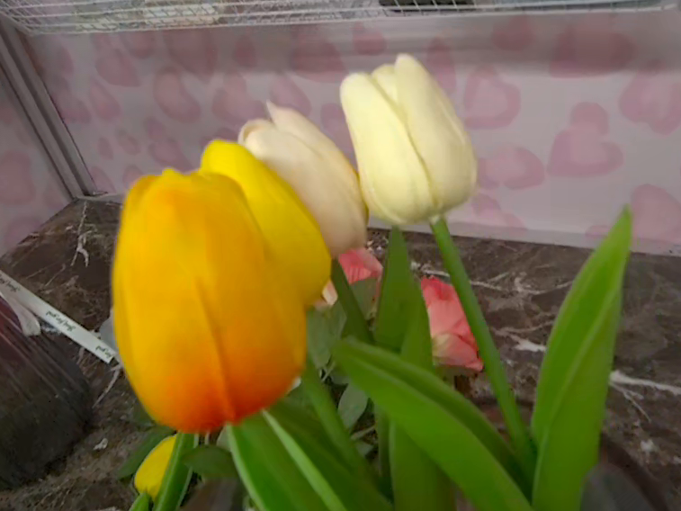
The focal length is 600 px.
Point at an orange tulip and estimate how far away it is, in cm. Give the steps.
Pixel: (201, 300)
Edge pixels: (131, 190), (256, 412)
Apparent size = sqrt((256 - 131)**2 + (412 - 190)**2) = 255 px
Actual size ~ 4.3 cm
Distance = focal length * actual size / apparent size = 600 * 4.3 / 255 = 10.1 cm
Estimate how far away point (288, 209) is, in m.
0.144
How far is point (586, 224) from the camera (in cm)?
60.6
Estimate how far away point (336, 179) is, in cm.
17.2
